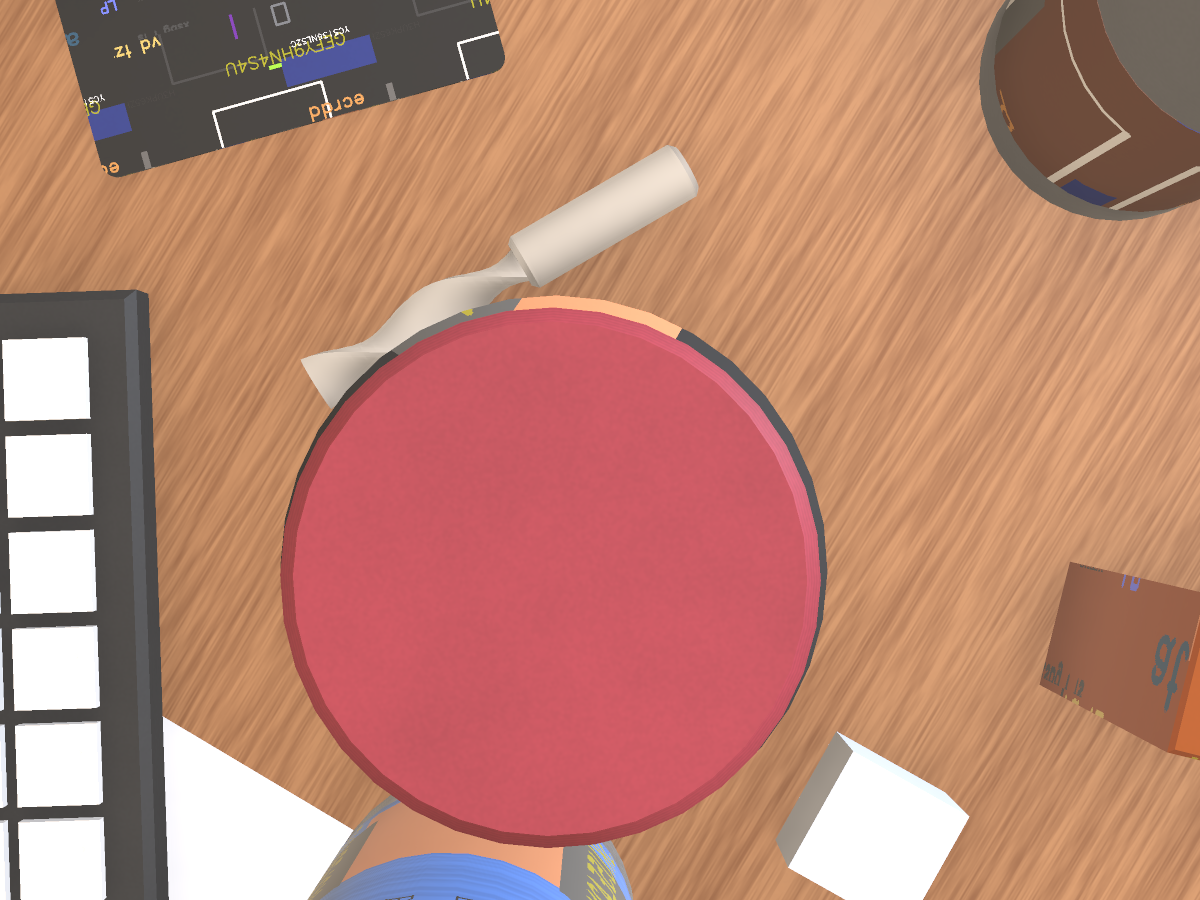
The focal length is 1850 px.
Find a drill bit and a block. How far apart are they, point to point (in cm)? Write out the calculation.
Drill bit: pixel (524, 260), depth ≈ 37.0 cm
Block: pixel (869, 827), depth ≈ 35.6 cm
Gap across the image ≈ 12.9 cm
Depth gap = 37.0 - 35.6 = 1.4 cm
Distance = sqrt(gap across the image^2 + depth gap^2) = sqrt(12.9^2 + 1.4^2) = 13.0 cm
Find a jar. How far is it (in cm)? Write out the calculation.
Position in the image: (552, 571)
Edges: (359, 378), (744, 763)
Size in the image = sqrt((744 - 359)^2 + (763 - 378)^2) = 544 px
Real size ≈ 7.1 cm
Distance = focal length * real size / size in the image = 1850 * 7.1 / 544 = 24.1 cm
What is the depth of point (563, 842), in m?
0.24
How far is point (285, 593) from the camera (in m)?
0.24
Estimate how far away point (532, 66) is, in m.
0.38
